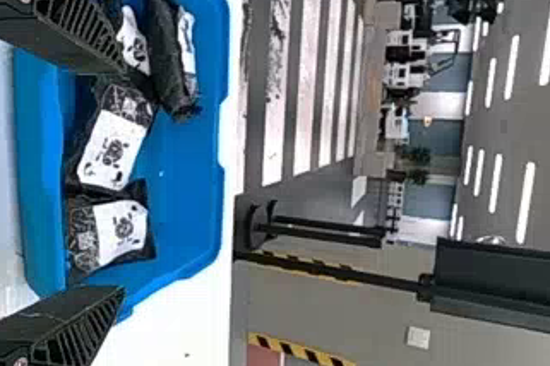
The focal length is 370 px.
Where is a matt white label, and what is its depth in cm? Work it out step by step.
Pixel: (117, 134)
Edges: (98, 185), (124, 118)
Apparent size = sqrt((124 - 98)**2 + (185 - 118)**2) = 72 px
Real size ~ 6.5 cm
Depth = focal length * real size / apparent size = 370 * 6.5 / 72 = 33.4 cm
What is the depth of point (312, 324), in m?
2.56
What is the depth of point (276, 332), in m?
2.67
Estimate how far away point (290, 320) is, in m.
2.63
